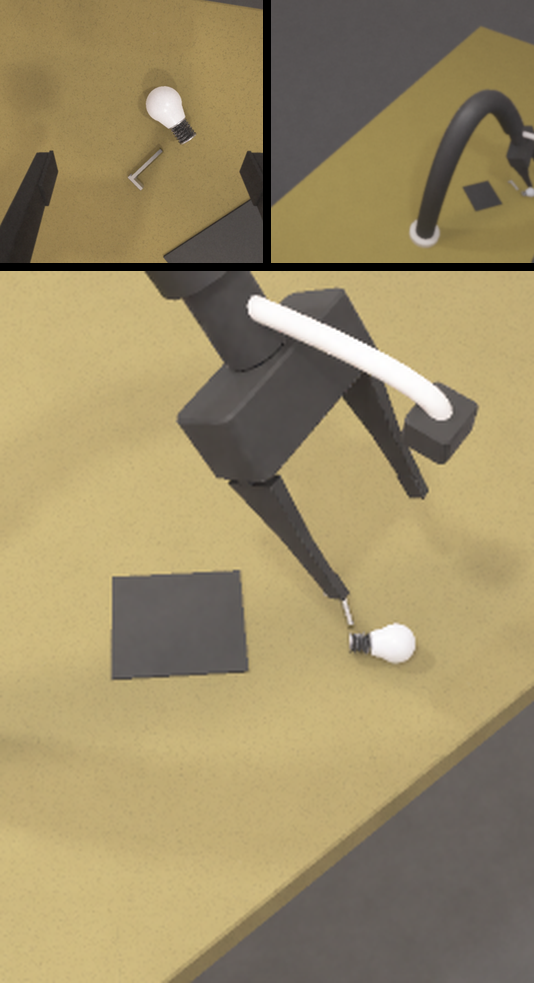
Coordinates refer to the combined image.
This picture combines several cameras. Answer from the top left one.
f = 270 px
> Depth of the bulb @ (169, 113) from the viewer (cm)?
20.9 cm
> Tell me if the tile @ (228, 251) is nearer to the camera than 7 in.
nope
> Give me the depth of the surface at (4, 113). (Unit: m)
0.269 m
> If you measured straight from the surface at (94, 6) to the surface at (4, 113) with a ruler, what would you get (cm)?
13.7 cm
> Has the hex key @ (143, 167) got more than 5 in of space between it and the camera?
yep
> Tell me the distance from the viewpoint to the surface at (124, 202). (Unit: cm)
25.9 cm
